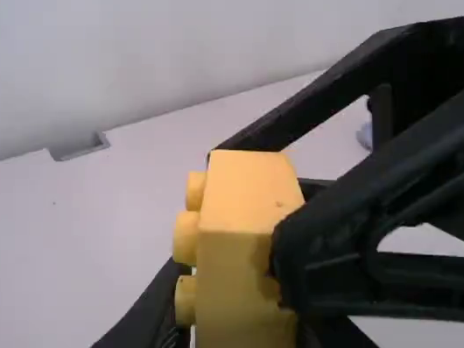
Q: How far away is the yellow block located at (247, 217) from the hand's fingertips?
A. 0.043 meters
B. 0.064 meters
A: A
